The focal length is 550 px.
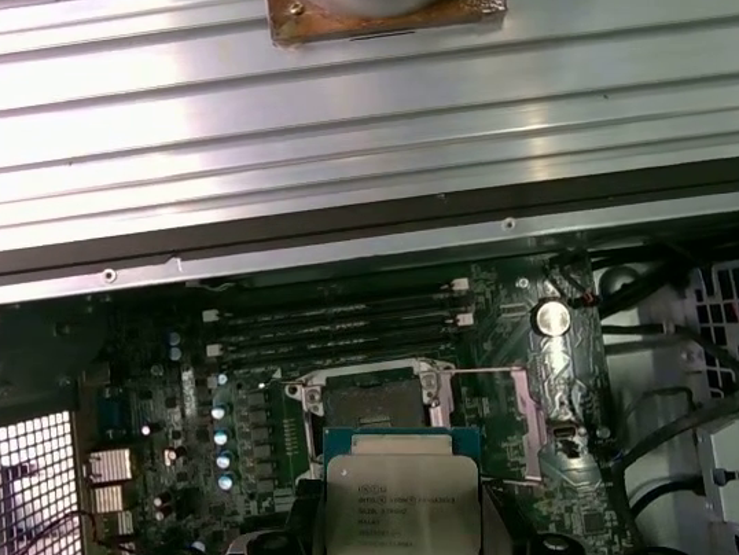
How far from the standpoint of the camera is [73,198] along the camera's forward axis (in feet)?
1.168

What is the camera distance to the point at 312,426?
322 millimetres

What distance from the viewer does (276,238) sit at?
0.604ft

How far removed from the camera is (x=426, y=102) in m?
0.360

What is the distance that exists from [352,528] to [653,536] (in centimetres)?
27.0

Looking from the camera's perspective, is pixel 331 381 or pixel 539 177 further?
pixel 539 177

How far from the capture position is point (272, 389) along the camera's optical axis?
327 mm

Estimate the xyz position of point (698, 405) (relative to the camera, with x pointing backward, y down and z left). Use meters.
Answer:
(-0.329, 0.079, -0.203)

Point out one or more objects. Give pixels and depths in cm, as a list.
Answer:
- cpu cover (489, 423): 32.3 cm

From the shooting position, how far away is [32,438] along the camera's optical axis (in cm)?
25.9

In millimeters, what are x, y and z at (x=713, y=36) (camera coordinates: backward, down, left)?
(-360, -161, -229)

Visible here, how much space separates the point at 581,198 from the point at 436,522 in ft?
0.375

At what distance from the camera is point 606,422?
321 millimetres

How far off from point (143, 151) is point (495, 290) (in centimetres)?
24.5

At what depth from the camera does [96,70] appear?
36.2 cm

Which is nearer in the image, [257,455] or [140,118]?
[257,455]

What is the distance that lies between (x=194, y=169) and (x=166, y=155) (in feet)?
0.068
